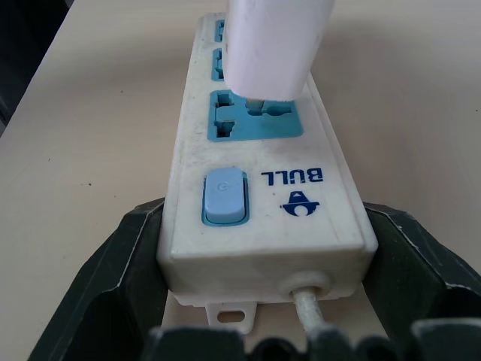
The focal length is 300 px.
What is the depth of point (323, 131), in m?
0.097
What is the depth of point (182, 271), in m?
0.074
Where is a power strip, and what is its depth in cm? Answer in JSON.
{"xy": [266, 221], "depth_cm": 7.5}
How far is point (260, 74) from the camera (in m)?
0.072
